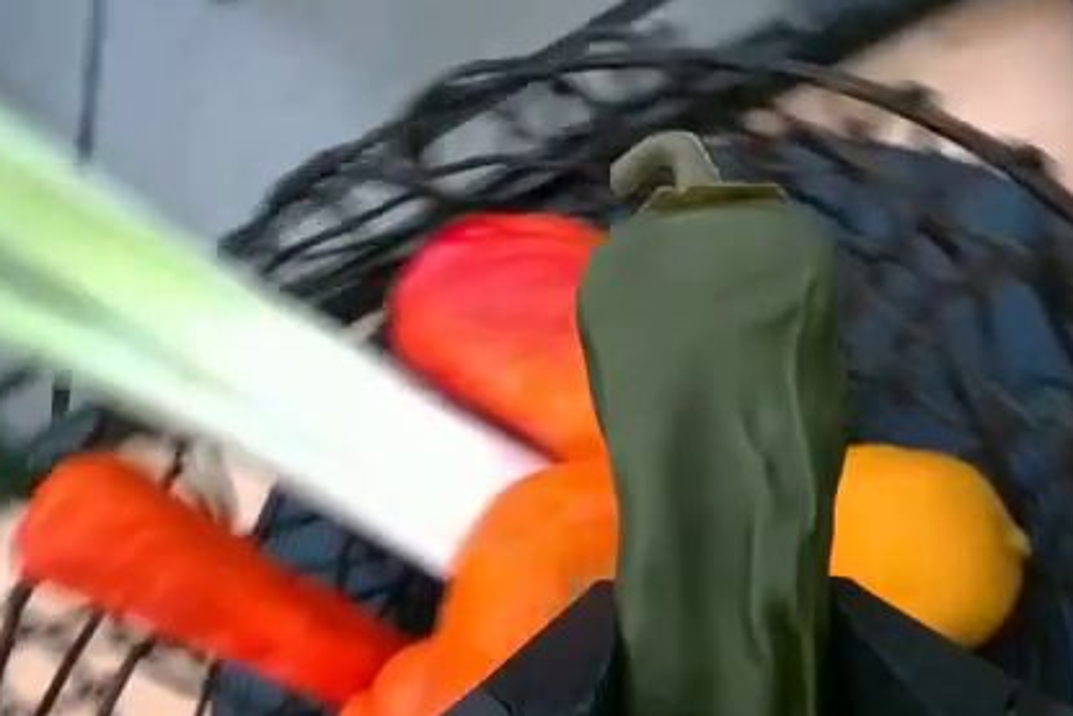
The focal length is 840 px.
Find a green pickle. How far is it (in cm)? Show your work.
Position in the image: (709, 489)
Edge pixels: (620, 559), (826, 546)
Apparent size = sqrt((826 - 620)**2 + (559 - 546)**2) = 206 px
Physical size ~ 2.3 cm
Distance = focal length * physical size / apparent size = 840 * 2.3 / 206 = 9.4 cm
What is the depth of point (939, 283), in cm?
24.2
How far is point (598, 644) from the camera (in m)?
0.084
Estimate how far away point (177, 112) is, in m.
2.158
